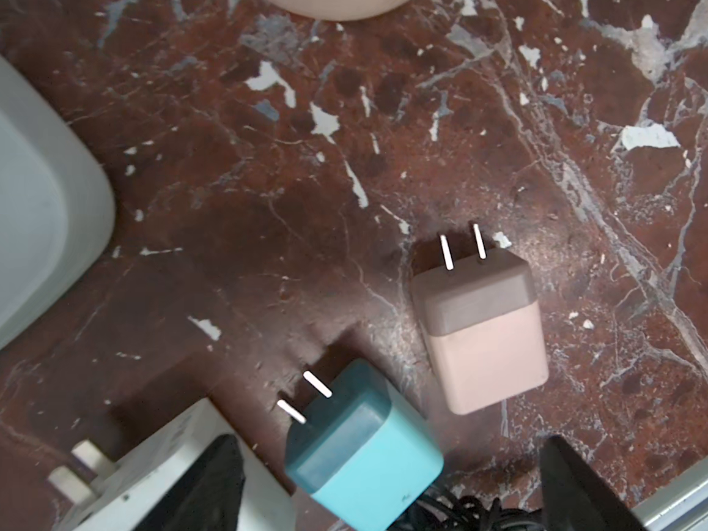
- Which way, left or right in the camera view, would the white plug at pixel 131,503 need to slide to close the horizontal gap with the teal plug at pixel 365,466?
A: left B: right
- B
- To line the pink plug at pixel 480,345 up vertically with the teal plug at pixel 365,466 in the picture, must the pink plug at pixel 480,345 slide to the right?
A: no B: yes
- A
- Reading the objects left to right like words in a sentence, does the pink plug at pixel 480,345 come before or after the white plug at pixel 131,503?
A: after B: before
- A
- If the robot collected items in top-down order as shown in the photo, which of the pink plug at pixel 480,345 or the teal plug at pixel 365,466 would be collected later?
A: the teal plug B: the pink plug
- A
